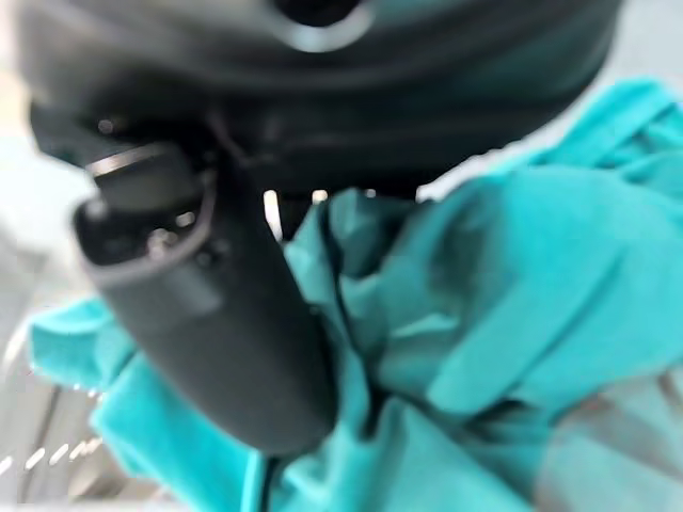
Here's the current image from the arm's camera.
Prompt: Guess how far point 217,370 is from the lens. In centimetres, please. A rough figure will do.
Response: 7 cm

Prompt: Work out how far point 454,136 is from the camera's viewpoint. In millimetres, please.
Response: 63 mm

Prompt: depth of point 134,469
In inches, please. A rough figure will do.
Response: 4 in

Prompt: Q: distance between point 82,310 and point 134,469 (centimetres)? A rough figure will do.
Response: 5 cm

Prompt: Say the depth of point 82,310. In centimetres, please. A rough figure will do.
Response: 11 cm

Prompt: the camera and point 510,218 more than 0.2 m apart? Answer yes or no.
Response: no

